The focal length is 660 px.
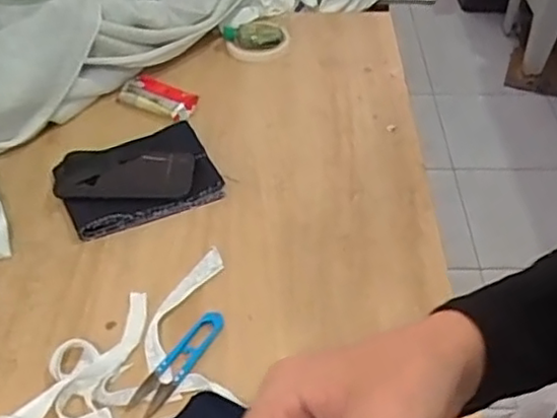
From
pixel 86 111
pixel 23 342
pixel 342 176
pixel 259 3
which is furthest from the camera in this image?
pixel 259 3

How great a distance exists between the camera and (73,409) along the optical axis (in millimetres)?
584

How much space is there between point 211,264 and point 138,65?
1.186 feet

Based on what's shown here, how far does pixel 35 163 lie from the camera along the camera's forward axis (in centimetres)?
84.0

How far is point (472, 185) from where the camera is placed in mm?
2017

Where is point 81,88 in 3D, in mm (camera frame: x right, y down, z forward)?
(-256, -157, 882)

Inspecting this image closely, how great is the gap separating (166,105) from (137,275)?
0.281 meters

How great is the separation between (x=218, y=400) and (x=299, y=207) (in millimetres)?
284

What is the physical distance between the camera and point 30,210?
2.567 feet

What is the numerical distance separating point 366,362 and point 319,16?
850 mm

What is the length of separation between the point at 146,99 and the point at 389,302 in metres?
0.446

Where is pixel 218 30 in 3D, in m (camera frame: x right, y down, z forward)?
(-0.089, -0.267, 0.999)

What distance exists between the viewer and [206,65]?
97.1 centimetres

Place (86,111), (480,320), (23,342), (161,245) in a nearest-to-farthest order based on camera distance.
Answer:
(480,320) → (23,342) → (161,245) → (86,111)

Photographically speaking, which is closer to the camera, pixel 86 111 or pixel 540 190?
pixel 86 111

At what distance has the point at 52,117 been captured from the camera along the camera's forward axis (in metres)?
0.868

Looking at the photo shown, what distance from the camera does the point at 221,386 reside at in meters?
0.591

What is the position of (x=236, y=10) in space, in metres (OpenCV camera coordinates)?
(-0.062, -0.300, 1.005)

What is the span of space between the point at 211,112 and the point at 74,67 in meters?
0.179

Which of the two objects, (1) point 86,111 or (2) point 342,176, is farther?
(1) point 86,111

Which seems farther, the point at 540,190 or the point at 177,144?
the point at 540,190

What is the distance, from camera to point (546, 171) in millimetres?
2046

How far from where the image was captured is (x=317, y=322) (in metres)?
0.644
